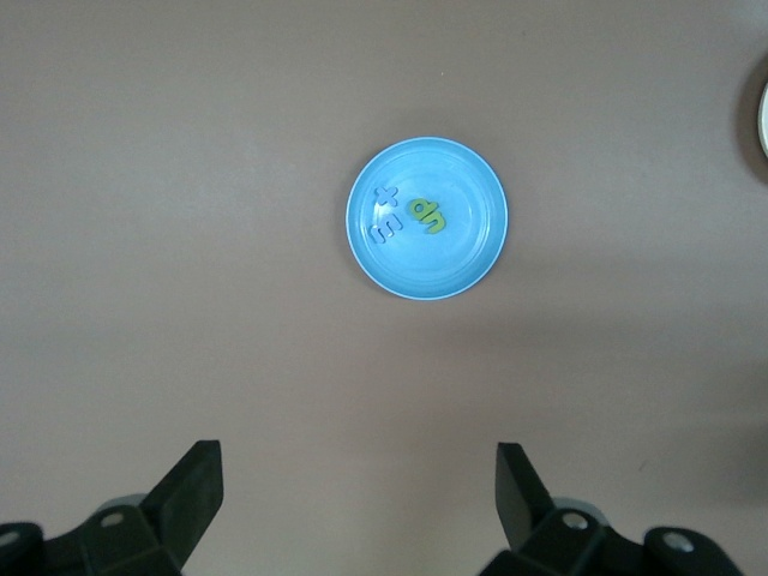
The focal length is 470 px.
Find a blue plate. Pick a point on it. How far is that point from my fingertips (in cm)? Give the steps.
Where the fingertips would meet: pixel (358, 469), depth ≈ 16.4 cm
Blue plate: pixel (427, 216), depth ≈ 59.1 cm
Ahead = object depth − fingertip depth = 59.1 − 16.4 = 42.7 cm
Right of the fingertips ≈ 6.1 cm
Down from the fingertips ≈ -15.9 cm
Straight-line distance = √(ahead² + right² + down²) = √(42.7² + 6.1² + (-15.9)²) = 46.0 cm
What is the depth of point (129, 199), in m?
0.597
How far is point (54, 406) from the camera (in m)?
0.642
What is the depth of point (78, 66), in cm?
57.2
